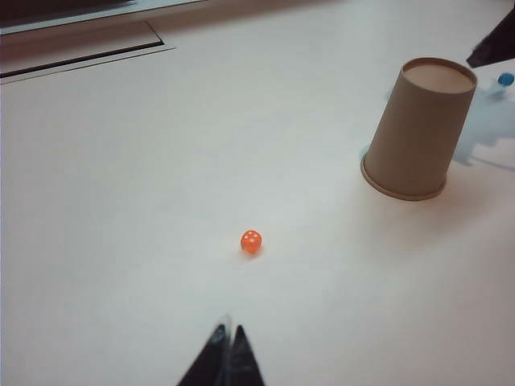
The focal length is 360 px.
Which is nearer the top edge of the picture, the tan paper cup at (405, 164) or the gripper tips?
the tan paper cup at (405, 164)
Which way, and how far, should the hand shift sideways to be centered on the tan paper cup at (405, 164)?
right: 11.6 centimetres
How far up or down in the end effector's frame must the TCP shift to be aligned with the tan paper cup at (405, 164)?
down: 3.8 centimetres
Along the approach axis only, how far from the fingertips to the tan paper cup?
about 19.5 centimetres
